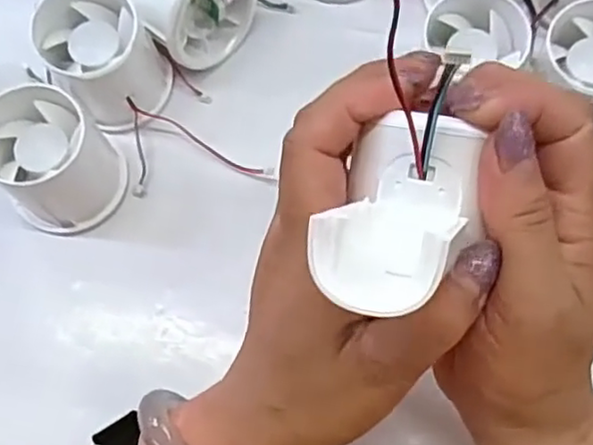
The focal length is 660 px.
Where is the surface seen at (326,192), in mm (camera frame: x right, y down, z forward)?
(10, -9, 213)

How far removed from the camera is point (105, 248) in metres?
0.341

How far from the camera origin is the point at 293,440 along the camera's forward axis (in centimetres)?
22.2

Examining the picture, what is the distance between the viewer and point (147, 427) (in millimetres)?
246

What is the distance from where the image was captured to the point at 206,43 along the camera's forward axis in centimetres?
36.4

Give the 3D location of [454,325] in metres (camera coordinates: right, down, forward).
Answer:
(0.048, 0.032, 0.195)

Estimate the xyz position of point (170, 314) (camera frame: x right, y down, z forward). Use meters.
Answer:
(-0.062, 0.046, 0.328)

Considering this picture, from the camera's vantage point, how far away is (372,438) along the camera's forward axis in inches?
11.90

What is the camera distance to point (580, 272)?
204 millimetres

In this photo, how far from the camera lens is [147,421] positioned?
0.814ft

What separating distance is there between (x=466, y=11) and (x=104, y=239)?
21.2 cm

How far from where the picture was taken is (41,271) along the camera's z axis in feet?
1.120

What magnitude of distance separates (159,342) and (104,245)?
5.9cm

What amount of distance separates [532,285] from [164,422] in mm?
144

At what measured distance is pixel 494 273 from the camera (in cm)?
20.0
